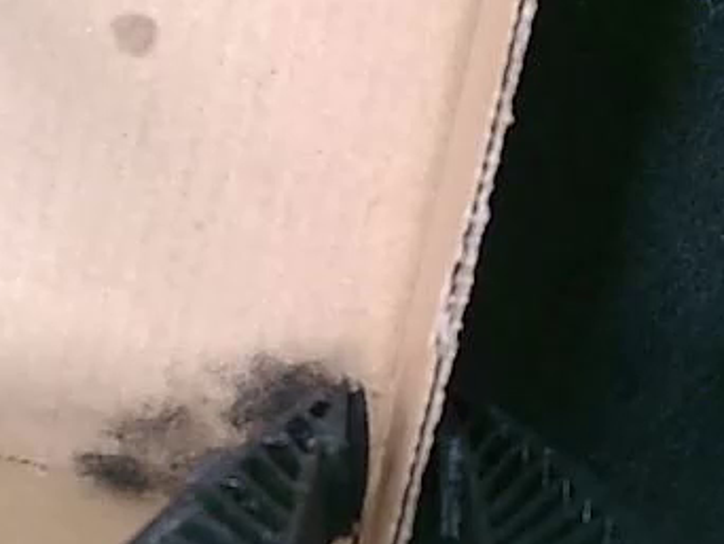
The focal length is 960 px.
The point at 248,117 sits 15.0 centimetres from the camera.
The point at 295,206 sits 14.9 centimetres from the camera.
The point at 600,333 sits 14.7 centimetres from the camera.
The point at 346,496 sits 12.3 centimetres from the camera.
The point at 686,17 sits 14.6 centimetres from the camera.
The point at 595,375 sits 14.8 centimetres from the camera.
